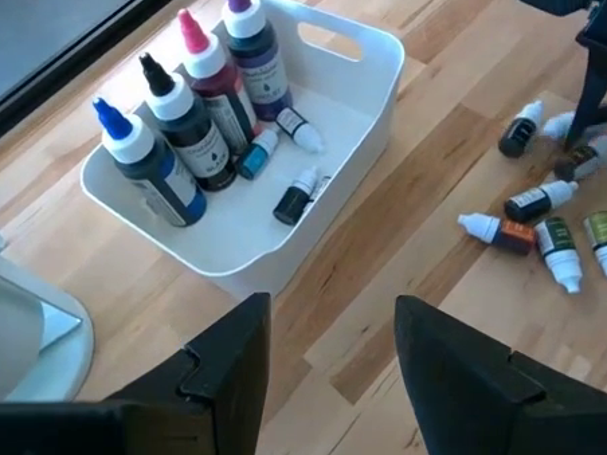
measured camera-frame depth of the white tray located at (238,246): 328 mm
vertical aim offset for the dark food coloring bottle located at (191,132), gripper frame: up by 25 mm
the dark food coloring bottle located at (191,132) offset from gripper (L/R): left by 84 mm
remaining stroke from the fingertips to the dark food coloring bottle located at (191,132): 203 mm
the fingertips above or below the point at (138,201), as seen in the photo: below
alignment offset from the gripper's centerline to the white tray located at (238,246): left by 58 mm, then down by 60 mm
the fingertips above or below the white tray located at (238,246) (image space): below
